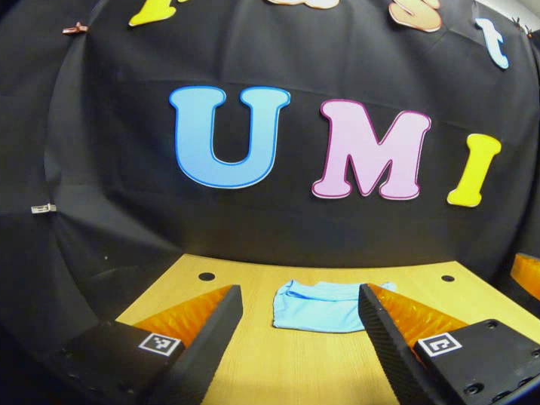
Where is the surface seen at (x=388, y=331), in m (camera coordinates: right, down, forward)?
(0.049, 0.068, 0.086)

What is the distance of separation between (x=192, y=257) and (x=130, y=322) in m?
0.42

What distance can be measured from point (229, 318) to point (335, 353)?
439 millimetres

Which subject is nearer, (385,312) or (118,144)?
(385,312)

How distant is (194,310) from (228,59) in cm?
65.4

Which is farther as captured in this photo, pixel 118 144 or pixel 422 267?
pixel 422 267

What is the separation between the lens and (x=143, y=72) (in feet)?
1.80

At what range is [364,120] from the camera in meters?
0.58

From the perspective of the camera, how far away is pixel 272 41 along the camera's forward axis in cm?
52.3

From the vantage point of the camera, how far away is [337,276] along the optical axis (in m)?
0.76

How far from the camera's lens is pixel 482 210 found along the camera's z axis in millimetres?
663

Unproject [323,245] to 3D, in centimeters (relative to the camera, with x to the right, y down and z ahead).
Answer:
(16.7, 15.8, 75.6)

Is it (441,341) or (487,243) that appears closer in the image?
(441,341)

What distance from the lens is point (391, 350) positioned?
0.250ft

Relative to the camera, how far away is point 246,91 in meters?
0.56

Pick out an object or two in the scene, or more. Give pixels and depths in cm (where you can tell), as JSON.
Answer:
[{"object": "wooden table", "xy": [302, 385]}, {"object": "light blue shirt", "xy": [317, 307], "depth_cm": 58.9}]

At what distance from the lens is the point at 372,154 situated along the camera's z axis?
61.3 centimetres

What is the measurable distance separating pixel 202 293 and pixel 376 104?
772mm
